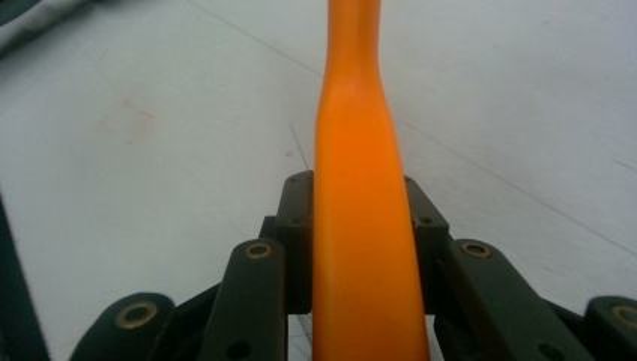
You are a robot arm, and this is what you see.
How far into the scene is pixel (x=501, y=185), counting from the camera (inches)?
5.2 in from the camera.
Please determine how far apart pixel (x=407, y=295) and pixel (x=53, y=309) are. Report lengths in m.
About 0.198 m.
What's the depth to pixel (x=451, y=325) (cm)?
Roughly 6.9 cm from the viewpoint.
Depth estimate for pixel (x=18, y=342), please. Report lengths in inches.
6.7 in.
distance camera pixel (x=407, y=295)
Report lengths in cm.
About 6.8 cm.
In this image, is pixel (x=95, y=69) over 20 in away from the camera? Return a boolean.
False
